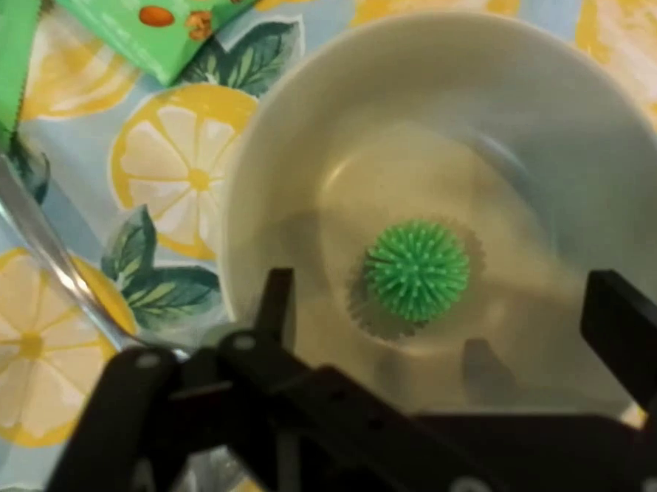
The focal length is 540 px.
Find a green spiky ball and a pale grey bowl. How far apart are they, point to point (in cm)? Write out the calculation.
Green spiky ball: at (418, 271), depth ≈ 19.8 cm
Pale grey bowl: at (457, 41), depth ≈ 18.4 cm
Offset across the image ≈ 8.0 cm
Depth offset = 19.8 − 18.4 = 1.4 cm
Distance = √(offset across the image² + depth offset²) = √(8.0² + 1.4²) = 8.1 cm
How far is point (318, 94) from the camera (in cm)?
18.6
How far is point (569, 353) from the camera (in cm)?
19.5
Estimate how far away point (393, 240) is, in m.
0.203
